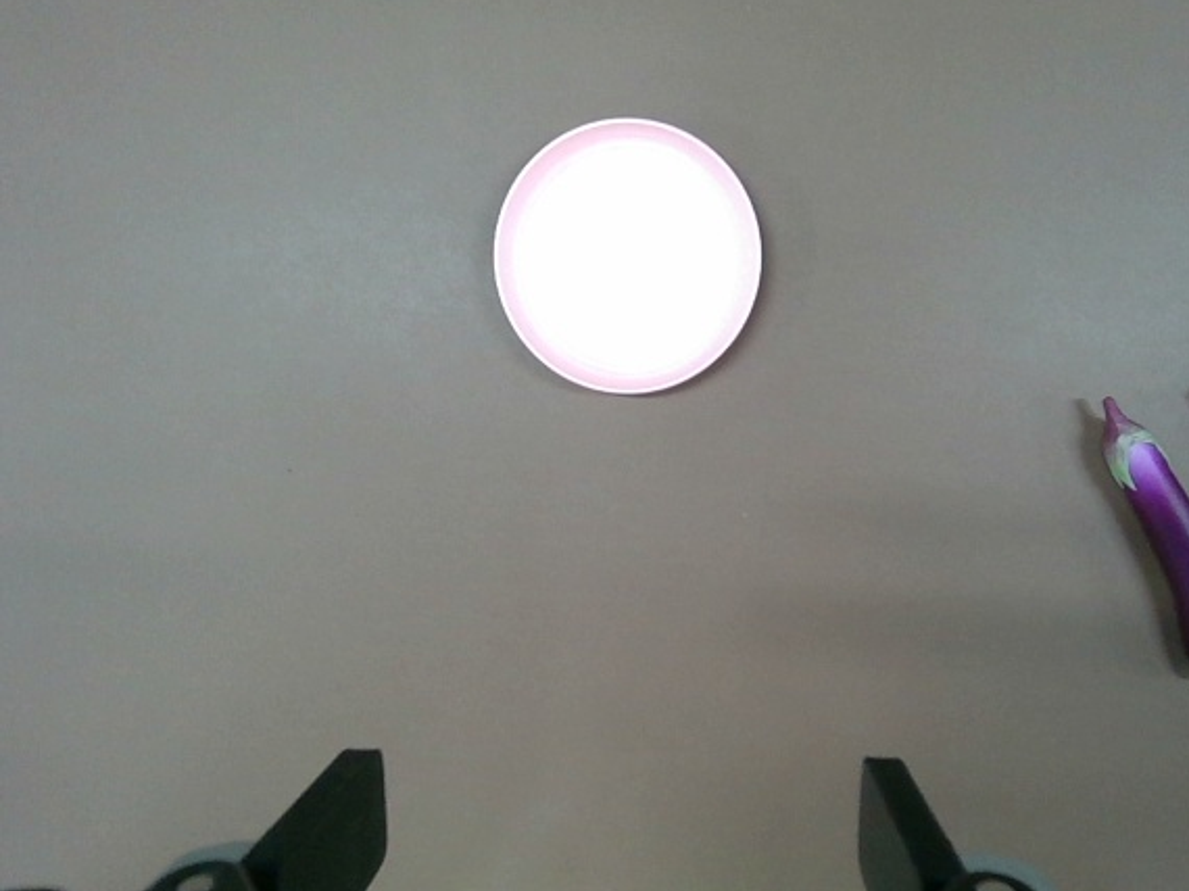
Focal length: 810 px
<question>How wide does the pink plate at (628,230) measure? Tell me briefly.</question>
<answer>The pink plate at (628,230) measures 19.7 centimetres across.</answer>
<question>Between the purple eggplant at (1171,520) and the pink plate at (628,230), what's the distance? Use a full sentence.</question>
<answer>Between the purple eggplant at (1171,520) and the pink plate at (628,230), the distance is 46.6 centimetres.</answer>
<question>Looking at this photo, what's the depth of the purple eggplant at (1171,520)? Use a full sentence.</question>
<answer>As far as I can tell, the purple eggplant at (1171,520) is 60.9 centimetres from the camera.</answer>
